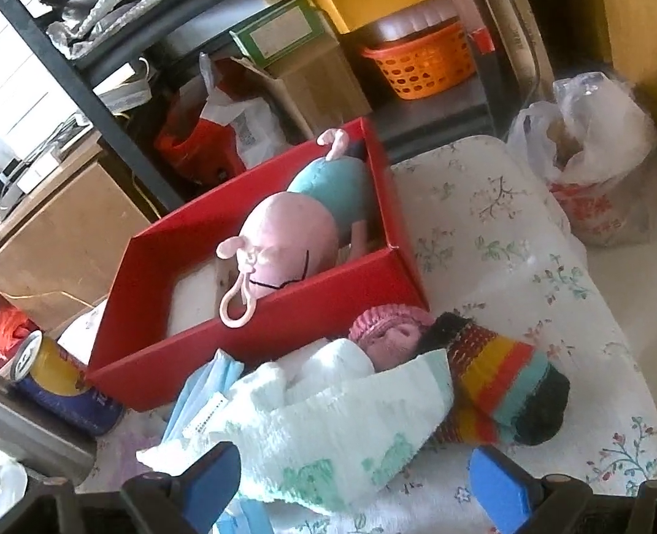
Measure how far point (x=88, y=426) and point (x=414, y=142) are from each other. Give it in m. 0.633 m
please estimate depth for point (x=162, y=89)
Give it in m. 0.840 m
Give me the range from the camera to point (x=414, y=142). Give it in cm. 74.4 cm
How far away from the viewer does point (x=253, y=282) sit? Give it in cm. 31.0 cm
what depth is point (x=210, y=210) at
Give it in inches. 18.1 in
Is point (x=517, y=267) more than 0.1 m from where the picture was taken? yes
